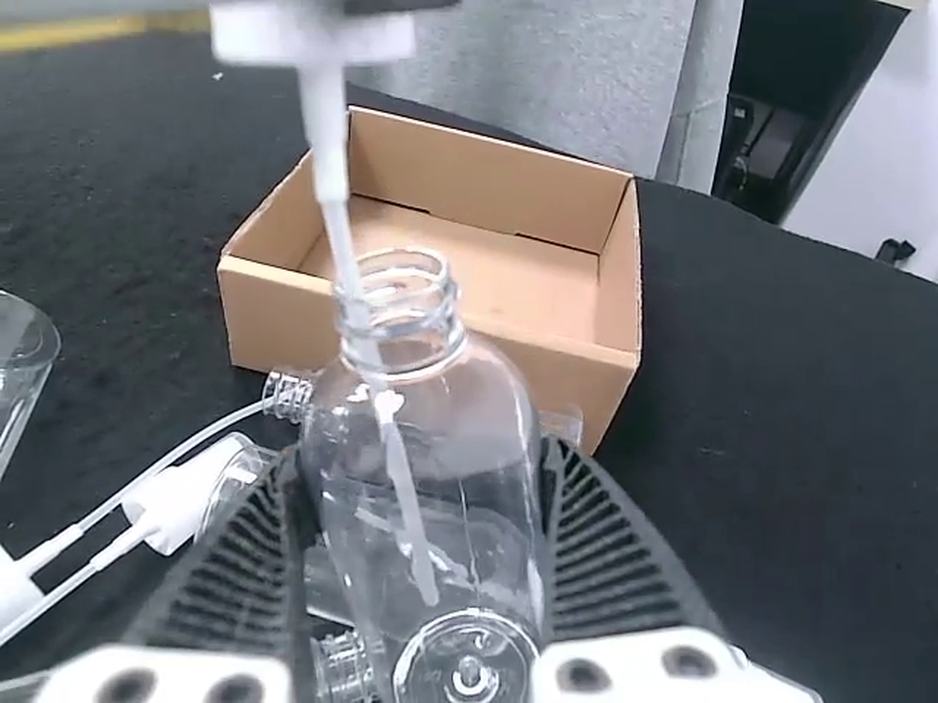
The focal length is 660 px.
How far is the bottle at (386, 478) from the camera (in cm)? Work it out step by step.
True size ≈ 4.1 cm
Opposite edges: (306, 482), (535, 471)
Size in pixels = √((535 - 306)² + (482 - 471)²) = 229 px
Depth = focal length · true size / size in pixels = 660 · 4.1 / 229 = 11.8 cm
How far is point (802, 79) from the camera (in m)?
1.352
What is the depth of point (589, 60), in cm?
56.9
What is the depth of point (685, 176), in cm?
62.2
